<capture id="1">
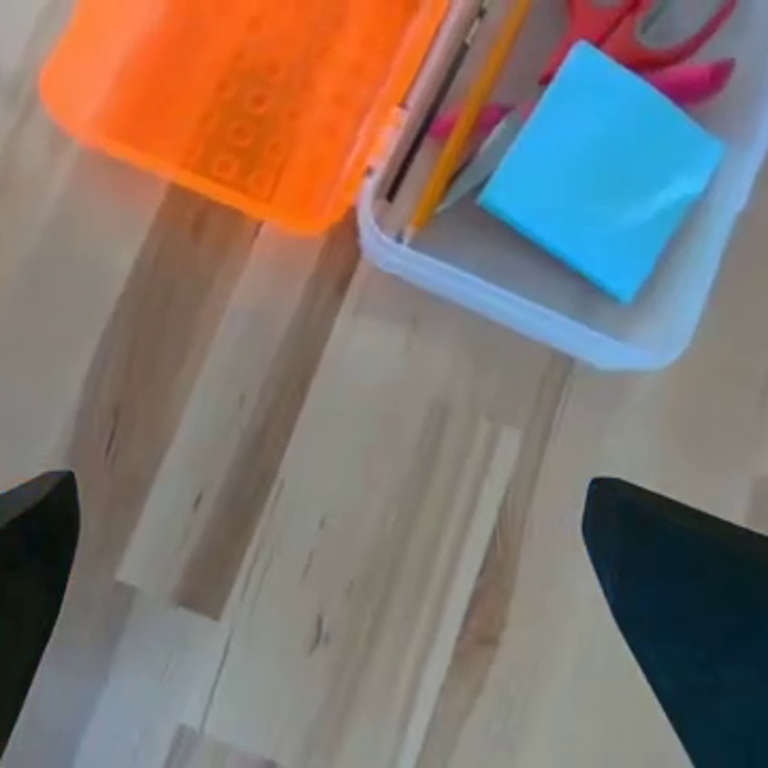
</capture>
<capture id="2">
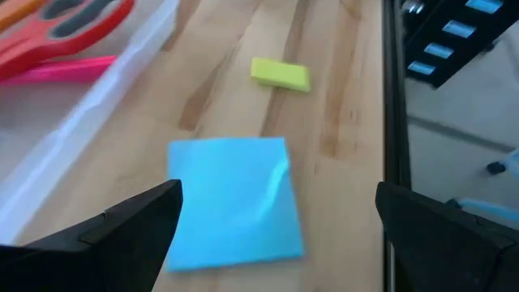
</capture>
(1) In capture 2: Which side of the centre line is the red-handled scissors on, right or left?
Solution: Left.
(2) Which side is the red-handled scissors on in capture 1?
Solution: Right.
